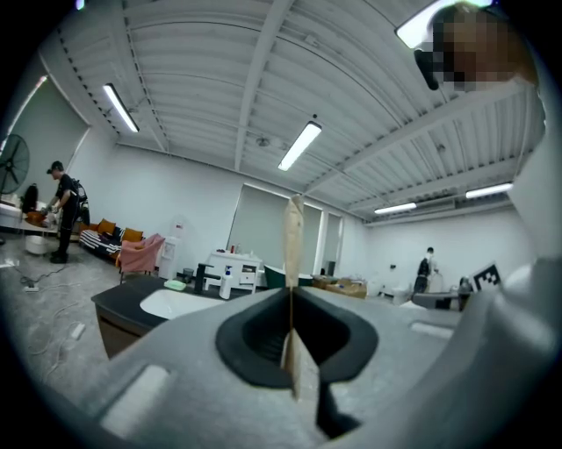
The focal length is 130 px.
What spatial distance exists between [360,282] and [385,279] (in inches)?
87.73

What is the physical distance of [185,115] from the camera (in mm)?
1511

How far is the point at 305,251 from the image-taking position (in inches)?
145.53

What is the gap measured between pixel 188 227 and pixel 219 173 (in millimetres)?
1477

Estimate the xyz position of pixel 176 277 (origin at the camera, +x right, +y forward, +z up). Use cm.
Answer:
(-226.7, 213.7, -112.9)

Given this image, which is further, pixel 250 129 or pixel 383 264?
pixel 383 264

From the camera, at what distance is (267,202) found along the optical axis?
3424 millimetres

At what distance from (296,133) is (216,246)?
274.6 centimetres

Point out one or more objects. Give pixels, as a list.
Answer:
- packet [293, 254]

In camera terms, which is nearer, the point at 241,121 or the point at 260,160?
the point at 241,121

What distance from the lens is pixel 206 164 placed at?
2822 millimetres

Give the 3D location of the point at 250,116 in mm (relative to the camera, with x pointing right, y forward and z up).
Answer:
(-529, 1600, 1564)

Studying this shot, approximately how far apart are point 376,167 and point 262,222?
280.1 centimetres

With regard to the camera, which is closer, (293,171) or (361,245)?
(293,171)

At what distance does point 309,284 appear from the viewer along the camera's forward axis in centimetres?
288.5

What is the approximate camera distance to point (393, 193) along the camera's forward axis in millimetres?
2717

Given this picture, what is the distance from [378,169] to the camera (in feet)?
7.188

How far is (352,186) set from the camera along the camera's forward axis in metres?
3.030
